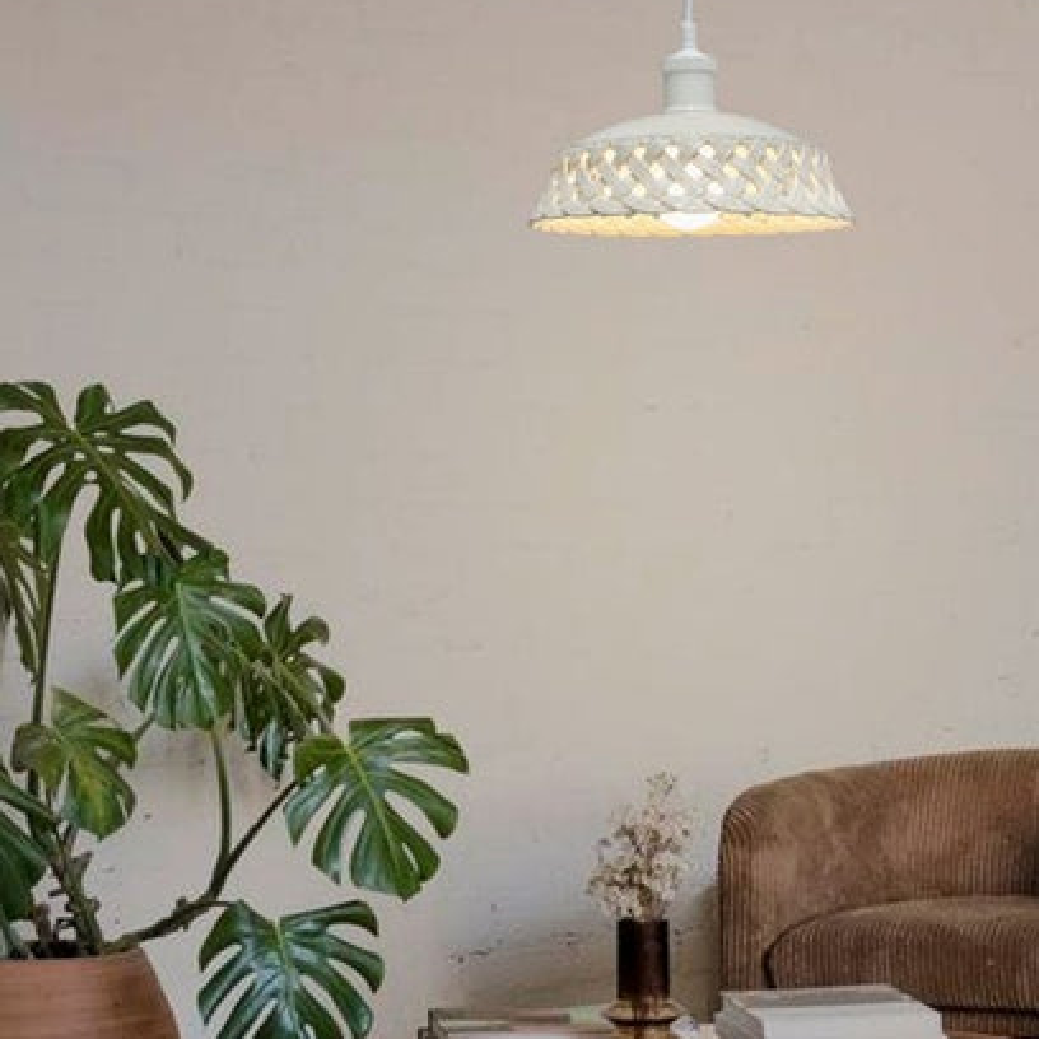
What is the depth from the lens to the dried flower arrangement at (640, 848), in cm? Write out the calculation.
Opposite edges: (660, 773), (625, 920)
Actual size across the view ≈ 20.2 cm
Size in the image = √((660 − 625)² + (920 − 773)²) = 151 px
Focal length ≈ 2970 px
Depth = focal length × actual size / size in the image = 2970 × 20.2 / 151 = 397.3 cm
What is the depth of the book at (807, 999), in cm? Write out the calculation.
Opposite edges: (720, 1000), (914, 996)
Actual size across the view ≈ 25.8 cm
Size in the image = √((914 − 720)² + (1000 − 996)²) = 194 px
Depth = focal length × actual size / size in the image = 2970 × 25.8 / 194 = 395.0 cm
